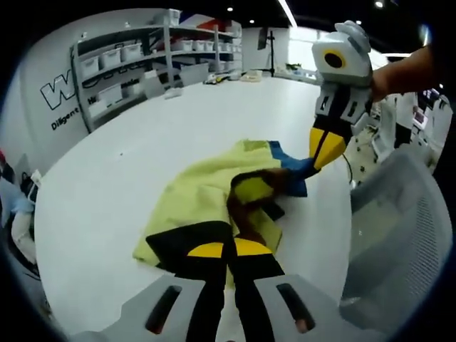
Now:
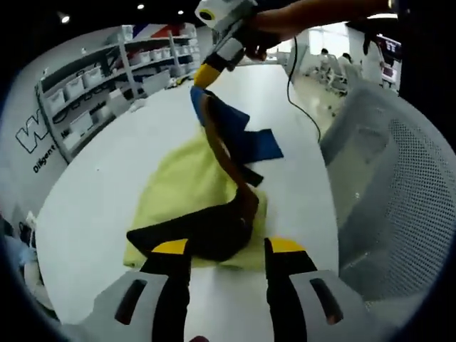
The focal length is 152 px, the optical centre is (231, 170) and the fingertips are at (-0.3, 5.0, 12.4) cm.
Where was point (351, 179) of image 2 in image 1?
[368, 231]
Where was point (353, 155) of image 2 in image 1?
[377, 211]
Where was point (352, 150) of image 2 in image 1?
[377, 206]
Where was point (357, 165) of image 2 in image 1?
[378, 220]
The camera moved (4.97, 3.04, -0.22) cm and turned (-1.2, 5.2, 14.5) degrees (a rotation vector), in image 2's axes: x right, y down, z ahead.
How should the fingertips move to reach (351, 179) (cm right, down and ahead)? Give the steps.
In image 1: (368, 231)
Lens distortion: too large to triangulate
Depth by eye: about 17.0 cm
Right of the camera: about 17.6 cm
Down from the camera: about 1.3 cm
From the fingertips = (right, down, depth) - fingertips = (17.6, 1.3, 17.0) - (-0.3, 5.0, 12.4) = (17.9, -3.7, 4.6) cm
Between the fingers? no
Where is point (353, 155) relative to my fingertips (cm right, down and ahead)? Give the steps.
In image 1: (377, 211)
Lens distortion: too large to triangulate
Depth by eye: about 17.9 cm
Right of the camera: about 19.2 cm
Down from the camera: about -2.3 cm
From the fingertips = (right, down, depth) - fingertips = (19.2, -2.3, 17.9) - (-0.3, 5.0, 12.4) = (19.5, -7.3, 5.5) cm
Between the fingers? no
